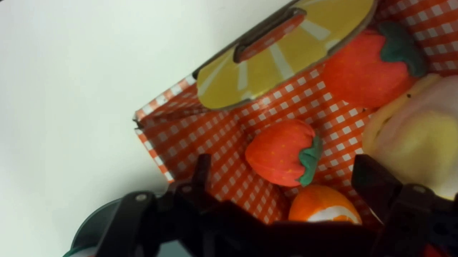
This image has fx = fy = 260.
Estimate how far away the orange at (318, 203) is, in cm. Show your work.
Actual size ≈ 4.5 cm
Edges: (292, 202), (353, 205)
Size in pixels = √((353 - 292)² + (205 - 202)²) = 61 px
Depth = focal length × actual size / size in pixels = 260 × 4.5 / 61 = 19.2 cm
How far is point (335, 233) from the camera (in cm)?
9.1
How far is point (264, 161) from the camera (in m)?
0.18
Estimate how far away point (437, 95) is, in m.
0.13
